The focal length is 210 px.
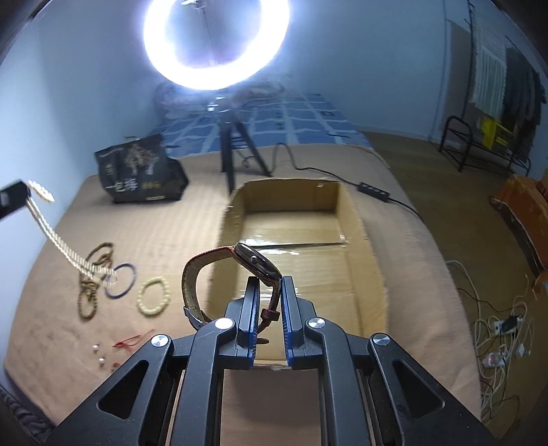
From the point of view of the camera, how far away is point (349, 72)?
117.6 centimetres

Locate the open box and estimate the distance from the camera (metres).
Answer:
(346, 206), 0.298 metres

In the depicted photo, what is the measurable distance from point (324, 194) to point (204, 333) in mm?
302

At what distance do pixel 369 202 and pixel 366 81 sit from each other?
146.2cm

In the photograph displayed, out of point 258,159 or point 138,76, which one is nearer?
point 258,159

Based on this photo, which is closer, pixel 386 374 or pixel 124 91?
pixel 386 374

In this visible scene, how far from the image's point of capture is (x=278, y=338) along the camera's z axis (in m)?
0.214

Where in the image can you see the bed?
(171,220)

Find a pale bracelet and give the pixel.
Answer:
(153, 295)

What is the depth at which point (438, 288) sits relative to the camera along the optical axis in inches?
9.23

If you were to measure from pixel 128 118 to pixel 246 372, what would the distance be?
3.566 feet

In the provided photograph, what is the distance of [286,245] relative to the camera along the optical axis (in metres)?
0.306

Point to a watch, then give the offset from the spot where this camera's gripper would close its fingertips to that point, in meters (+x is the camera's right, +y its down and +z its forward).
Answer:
(255, 262), offset (-0.008, -0.018, -0.021)

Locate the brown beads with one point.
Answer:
(88, 285)

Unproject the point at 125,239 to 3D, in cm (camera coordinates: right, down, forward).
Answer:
(-28.6, 2.3, 34.7)

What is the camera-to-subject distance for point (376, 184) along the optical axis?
421 mm

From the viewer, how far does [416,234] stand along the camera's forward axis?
31.1cm

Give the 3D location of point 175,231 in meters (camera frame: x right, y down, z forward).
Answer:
(-0.168, 0.007, 0.352)

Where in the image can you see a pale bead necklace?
(51, 237)

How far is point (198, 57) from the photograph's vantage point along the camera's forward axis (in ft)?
0.840

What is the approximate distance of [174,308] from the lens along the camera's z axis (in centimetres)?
24.9

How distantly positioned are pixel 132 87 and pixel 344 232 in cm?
112.4

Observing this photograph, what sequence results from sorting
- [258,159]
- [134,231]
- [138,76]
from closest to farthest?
1. [134,231]
2. [258,159]
3. [138,76]
